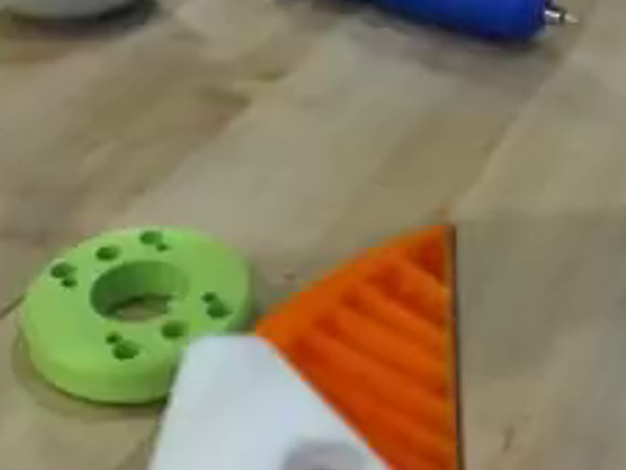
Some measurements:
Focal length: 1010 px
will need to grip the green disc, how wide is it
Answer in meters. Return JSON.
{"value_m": 0.087}

